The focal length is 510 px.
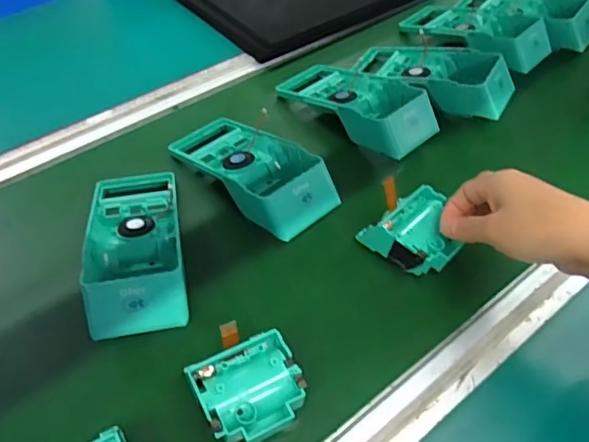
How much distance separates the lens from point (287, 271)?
0.472 metres

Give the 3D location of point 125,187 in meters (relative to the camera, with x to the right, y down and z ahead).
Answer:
(-0.175, -0.035, 0.519)

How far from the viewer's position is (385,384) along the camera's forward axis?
41.9cm

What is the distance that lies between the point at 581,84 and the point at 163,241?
0.599m

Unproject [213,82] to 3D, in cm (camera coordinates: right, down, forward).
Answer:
(-10.4, -17.8, 65.3)

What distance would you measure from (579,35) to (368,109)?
0.314 m

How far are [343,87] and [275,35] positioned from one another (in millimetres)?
133

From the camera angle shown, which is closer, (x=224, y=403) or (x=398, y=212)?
(x=224, y=403)

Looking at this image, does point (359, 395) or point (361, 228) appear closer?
point (359, 395)

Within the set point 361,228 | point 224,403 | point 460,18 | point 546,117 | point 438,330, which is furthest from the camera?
point 460,18

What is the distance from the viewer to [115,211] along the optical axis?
486 mm

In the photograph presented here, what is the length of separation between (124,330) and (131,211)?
0.446 ft

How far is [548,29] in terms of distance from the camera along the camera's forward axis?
0.677 m

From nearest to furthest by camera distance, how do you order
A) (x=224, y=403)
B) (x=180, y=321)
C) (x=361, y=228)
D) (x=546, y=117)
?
(x=224, y=403) < (x=180, y=321) < (x=361, y=228) < (x=546, y=117)

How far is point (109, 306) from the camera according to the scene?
0.392m

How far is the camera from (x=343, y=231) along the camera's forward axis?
19.88 inches

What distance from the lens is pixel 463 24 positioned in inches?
28.69

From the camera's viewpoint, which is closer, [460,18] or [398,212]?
[398,212]

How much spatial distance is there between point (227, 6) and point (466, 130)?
1.211ft

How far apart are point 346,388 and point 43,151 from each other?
0.414 m

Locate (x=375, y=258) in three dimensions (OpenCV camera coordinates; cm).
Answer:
(7.5, 3.5, 48.3)

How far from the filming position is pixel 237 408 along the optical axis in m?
0.353

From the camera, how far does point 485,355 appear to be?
42.7 centimetres
